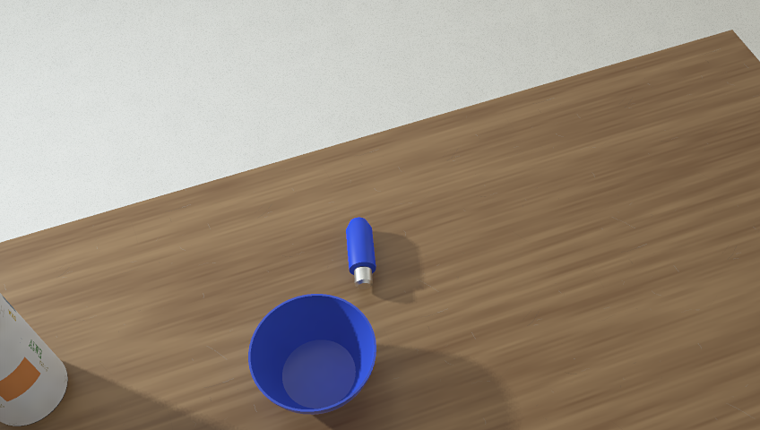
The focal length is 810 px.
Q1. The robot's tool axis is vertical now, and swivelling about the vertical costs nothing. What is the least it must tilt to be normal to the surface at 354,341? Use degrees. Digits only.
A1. 62

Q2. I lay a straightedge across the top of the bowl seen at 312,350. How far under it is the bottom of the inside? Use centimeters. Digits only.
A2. 4

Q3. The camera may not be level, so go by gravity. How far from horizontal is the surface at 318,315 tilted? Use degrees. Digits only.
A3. 66

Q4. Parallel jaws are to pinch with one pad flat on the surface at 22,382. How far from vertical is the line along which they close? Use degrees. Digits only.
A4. 90

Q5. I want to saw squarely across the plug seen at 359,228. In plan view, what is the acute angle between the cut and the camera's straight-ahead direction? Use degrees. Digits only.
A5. 85

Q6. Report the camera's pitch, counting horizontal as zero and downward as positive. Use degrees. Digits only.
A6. 55

